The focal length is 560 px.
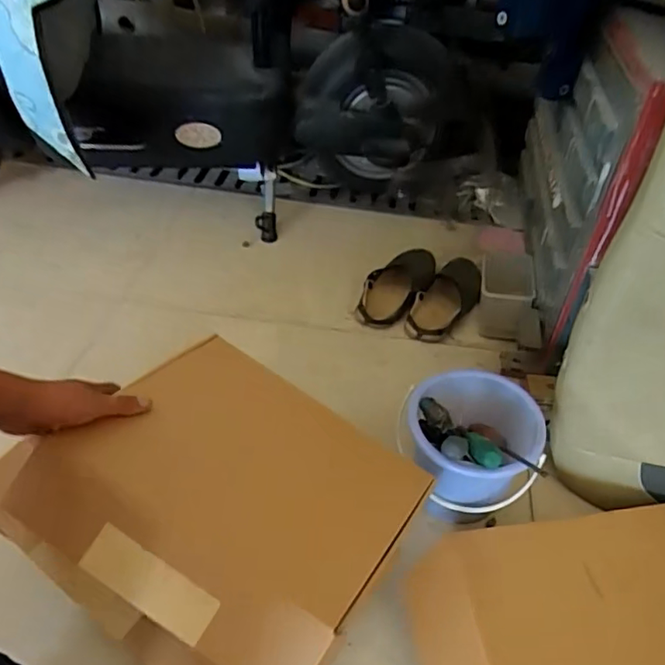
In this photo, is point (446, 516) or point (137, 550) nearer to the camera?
point (137, 550)

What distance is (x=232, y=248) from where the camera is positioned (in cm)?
139.2

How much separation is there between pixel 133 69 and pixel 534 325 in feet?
3.316

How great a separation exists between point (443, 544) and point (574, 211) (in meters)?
0.601

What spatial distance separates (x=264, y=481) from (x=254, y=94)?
94.9 cm

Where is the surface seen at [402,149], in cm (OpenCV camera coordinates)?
(16.7, -40.8, 133.9)

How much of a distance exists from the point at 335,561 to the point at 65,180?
1.281 meters

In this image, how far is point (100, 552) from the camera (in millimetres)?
552

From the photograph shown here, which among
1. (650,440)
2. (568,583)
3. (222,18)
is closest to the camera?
(568,583)

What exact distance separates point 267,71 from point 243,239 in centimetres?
36.1

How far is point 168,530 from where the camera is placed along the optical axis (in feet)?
2.017

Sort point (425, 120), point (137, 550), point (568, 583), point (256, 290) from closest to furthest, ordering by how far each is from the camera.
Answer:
point (137, 550) < point (568, 583) < point (256, 290) < point (425, 120)

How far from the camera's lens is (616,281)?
0.689 m

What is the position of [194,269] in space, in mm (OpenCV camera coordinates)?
(-296, -130, 1314)

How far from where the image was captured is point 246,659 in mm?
498

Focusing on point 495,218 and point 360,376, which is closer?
point 360,376

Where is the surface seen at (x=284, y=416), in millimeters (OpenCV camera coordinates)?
(-59, 110, 722)

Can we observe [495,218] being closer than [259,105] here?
No

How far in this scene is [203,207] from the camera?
154.5 cm

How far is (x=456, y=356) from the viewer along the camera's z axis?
1106 millimetres

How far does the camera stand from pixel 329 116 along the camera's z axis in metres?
1.351

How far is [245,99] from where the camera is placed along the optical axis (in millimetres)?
1301

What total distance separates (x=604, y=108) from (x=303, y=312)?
0.653 meters
